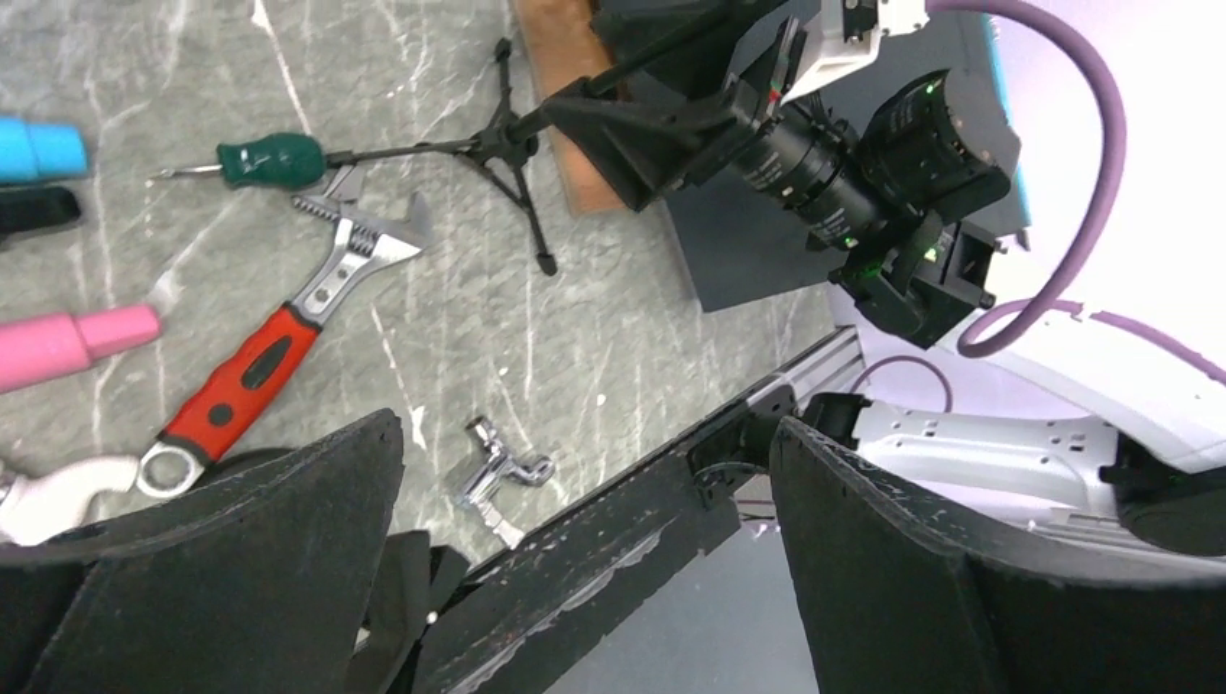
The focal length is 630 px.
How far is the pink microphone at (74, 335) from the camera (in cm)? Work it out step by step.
Real size ≈ 2.9 cm
Opposite edges: (69, 314), (83, 368)
Size in pixels = √((83 - 69)² + (368 - 314)²) = 56 px
Distance = focal length · real size / size in pixels = 630 · 2.9 / 56 = 32.6 cm
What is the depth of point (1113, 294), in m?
0.68
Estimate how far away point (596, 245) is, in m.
0.59
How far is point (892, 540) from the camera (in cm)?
8.4
